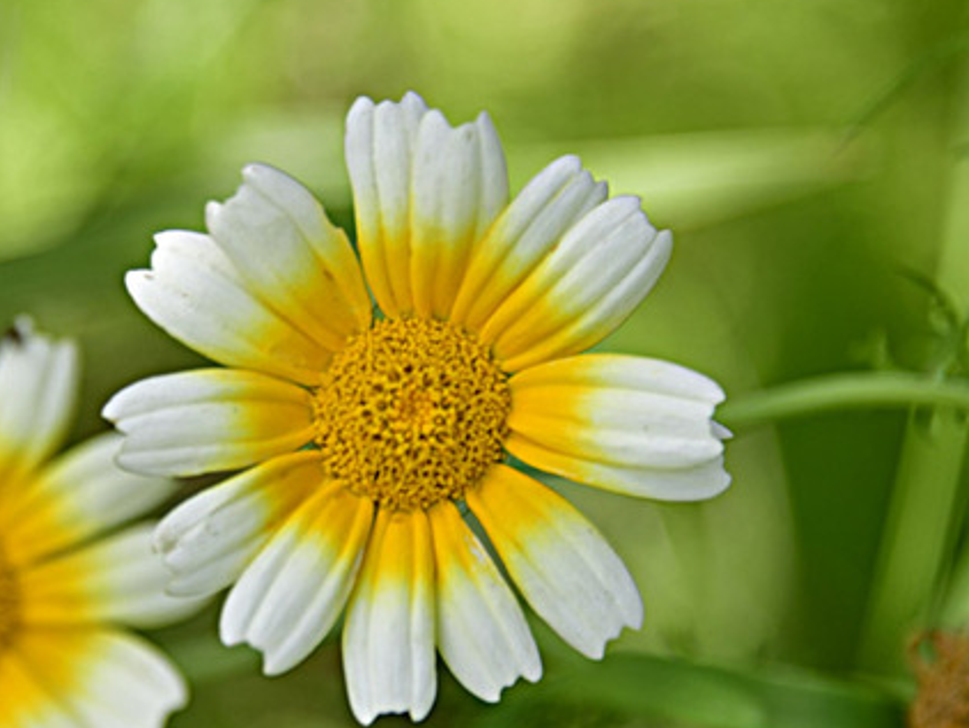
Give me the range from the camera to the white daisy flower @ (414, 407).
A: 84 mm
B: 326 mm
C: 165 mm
C
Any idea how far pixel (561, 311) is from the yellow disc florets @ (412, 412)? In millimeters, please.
13 mm
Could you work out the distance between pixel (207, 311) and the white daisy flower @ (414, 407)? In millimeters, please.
16 mm
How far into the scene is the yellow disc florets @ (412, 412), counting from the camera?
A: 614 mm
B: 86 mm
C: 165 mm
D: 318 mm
C
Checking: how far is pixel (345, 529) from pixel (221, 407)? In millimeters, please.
13 mm
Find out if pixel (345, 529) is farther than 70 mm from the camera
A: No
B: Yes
B
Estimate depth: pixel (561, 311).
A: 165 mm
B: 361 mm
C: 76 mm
A
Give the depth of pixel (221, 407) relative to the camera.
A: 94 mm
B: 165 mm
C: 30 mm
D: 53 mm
B
